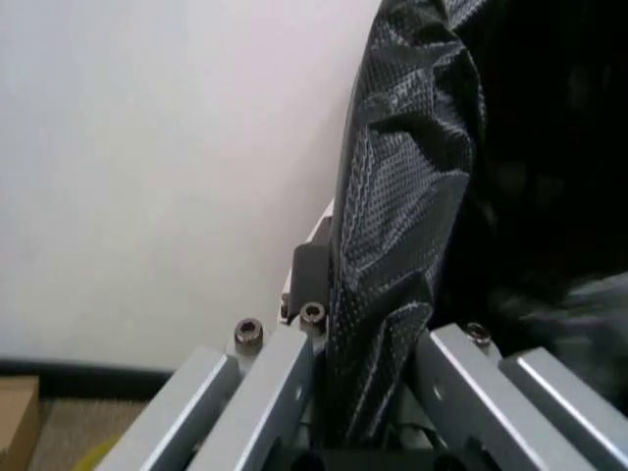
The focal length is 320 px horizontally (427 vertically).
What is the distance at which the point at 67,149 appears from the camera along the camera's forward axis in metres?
0.357

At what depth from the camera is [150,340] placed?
461 mm

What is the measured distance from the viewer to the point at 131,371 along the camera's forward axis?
0.471 m

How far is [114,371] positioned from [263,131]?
1.135 ft

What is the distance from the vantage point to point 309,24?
359 millimetres

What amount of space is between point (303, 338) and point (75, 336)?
0.490 meters

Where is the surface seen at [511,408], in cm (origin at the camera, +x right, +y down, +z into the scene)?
(4.0, 2.6, 6.3)

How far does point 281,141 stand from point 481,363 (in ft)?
1.157

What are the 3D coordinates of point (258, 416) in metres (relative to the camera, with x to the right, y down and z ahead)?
(-0.011, 0.027, 0.063)

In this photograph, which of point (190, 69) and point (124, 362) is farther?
point (124, 362)

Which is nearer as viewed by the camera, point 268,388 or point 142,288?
point 268,388

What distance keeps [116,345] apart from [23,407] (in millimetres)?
107

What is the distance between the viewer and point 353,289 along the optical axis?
0.276 feet

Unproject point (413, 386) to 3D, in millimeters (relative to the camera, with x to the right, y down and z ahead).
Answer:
(28, 31, 88)

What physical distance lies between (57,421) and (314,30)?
0.521 meters

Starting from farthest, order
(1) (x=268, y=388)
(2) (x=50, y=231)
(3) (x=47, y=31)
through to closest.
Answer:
1. (2) (x=50, y=231)
2. (3) (x=47, y=31)
3. (1) (x=268, y=388)

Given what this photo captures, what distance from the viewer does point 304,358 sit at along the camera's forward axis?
0.081 meters

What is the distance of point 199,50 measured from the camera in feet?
1.140

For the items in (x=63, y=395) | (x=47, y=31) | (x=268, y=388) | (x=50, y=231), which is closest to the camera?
(x=268, y=388)

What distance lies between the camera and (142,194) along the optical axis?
38.9cm

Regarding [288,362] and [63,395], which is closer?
[288,362]

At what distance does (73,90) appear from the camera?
0.338 meters

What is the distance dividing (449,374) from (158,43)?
375 millimetres
